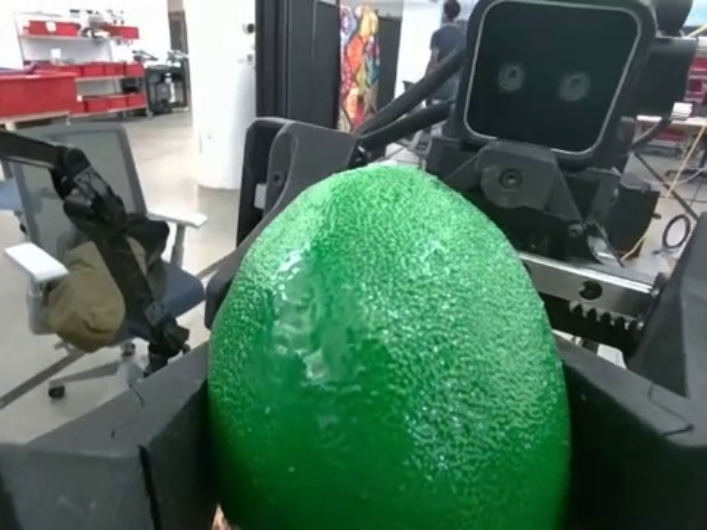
Q1. Which is further into the scene, point (59, 90) or point (480, 193)?
A: point (480, 193)
B: point (59, 90)
A1. B

Q2. Which of the two, point (75, 355) or point (495, 258), is further from the camera?
A: point (75, 355)
B: point (495, 258)
A2. A

Q3. I want the depth gap: how far behind point (472, 463) is point (183, 139)?
A: 10810mm
B: 5503mm
A3. B

Q4. What's the z-distance of point (339, 435) from the camera?
A: 64mm
B: 31mm
C: 15mm
A4. A

